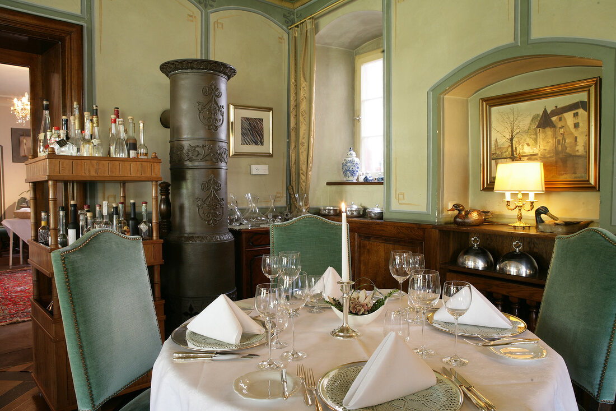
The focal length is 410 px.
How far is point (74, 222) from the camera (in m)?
2.347
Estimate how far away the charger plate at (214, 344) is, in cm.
120.3
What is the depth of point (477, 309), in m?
1.326
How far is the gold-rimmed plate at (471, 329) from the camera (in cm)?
129.0
